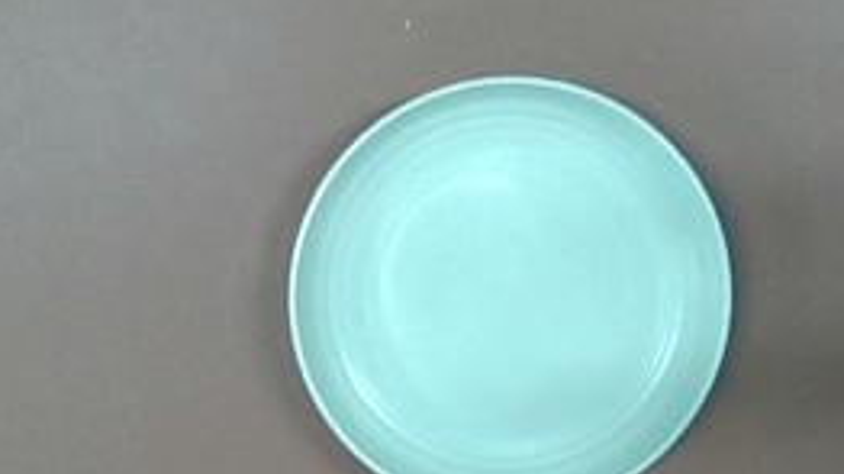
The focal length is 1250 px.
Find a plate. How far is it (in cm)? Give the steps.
Location: (510, 259)
Opposite edges: (291, 296), (729, 296)
Size in pixels = 729 − 291 = 438 px
Physical size ≈ 18.4 cm
Distance from the camera = focal length × physical size / size in pixels = 1250 × 18.4 / 438 = 52.5 cm
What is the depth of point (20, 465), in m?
0.556
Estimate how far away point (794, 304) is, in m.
0.537
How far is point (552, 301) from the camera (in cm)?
53.8
